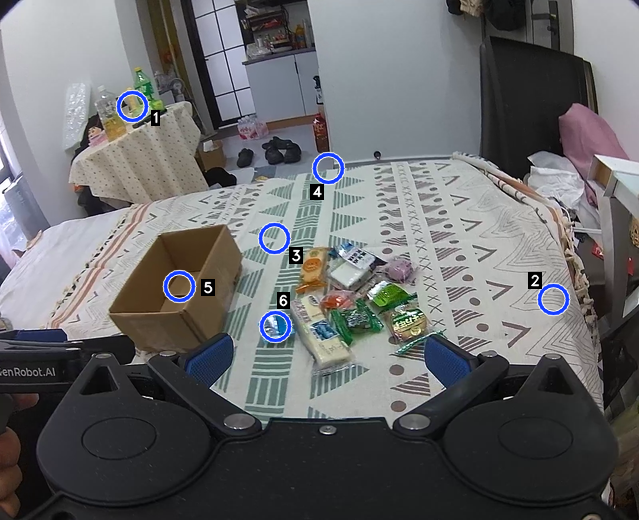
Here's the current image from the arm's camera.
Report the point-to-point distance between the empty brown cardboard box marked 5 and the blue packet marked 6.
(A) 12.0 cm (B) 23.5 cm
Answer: (B)
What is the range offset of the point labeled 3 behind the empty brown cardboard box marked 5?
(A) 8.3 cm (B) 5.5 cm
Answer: (A)
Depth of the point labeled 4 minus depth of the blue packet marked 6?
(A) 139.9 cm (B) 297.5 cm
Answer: (A)
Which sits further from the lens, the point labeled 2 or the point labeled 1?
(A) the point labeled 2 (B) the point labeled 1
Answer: (B)
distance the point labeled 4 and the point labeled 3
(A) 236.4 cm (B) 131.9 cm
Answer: (B)
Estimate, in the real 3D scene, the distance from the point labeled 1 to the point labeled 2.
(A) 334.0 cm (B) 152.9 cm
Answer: (B)
